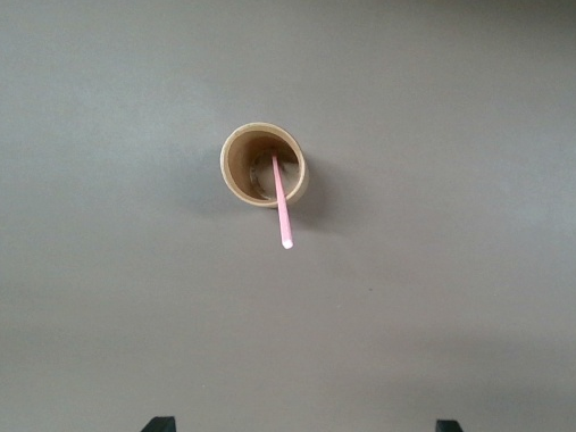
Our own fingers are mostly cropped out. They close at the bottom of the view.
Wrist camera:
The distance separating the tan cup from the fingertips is 38 centimetres.
